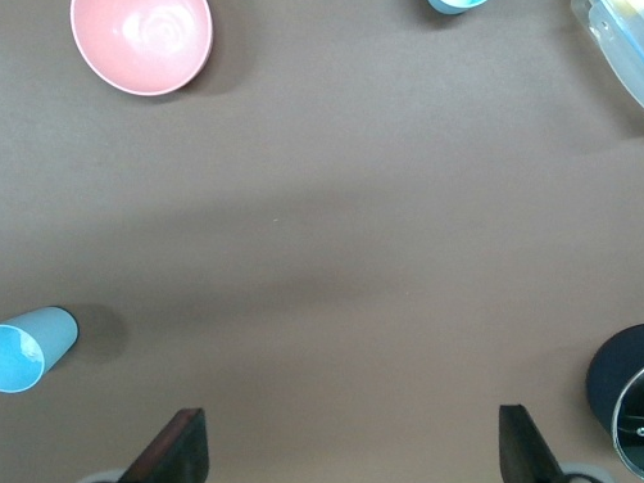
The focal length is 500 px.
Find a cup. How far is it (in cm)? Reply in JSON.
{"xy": [18, 348], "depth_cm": 56.2}
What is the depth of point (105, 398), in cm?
62.3
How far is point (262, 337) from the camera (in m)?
0.61
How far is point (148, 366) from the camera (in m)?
0.61
